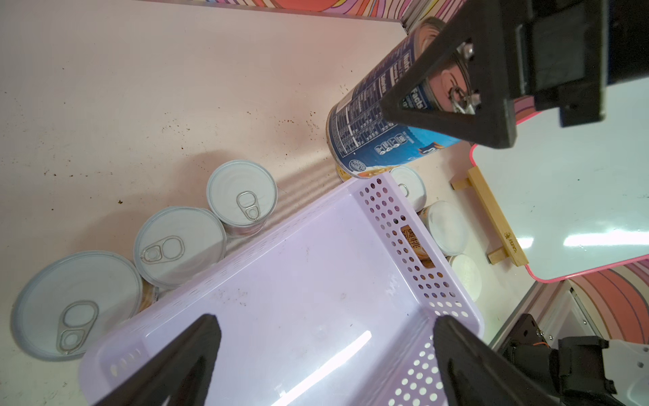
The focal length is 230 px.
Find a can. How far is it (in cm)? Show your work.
Pixel: (242, 186)
Endpoints: (222, 164), (263, 224)
Apparent span = √((263 − 222)² + (224 − 164)²) = 73 px
Physical span ≈ 7.8 cm
Distance from the camera = focal length × physical span ÷ apparent span = 230 × 7.8 ÷ 73 = 24.6 cm
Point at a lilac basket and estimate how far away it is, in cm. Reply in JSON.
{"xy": [325, 300], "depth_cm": 31.0}
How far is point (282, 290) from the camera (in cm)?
29.2
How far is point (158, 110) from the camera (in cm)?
30.4
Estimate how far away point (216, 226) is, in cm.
23.1
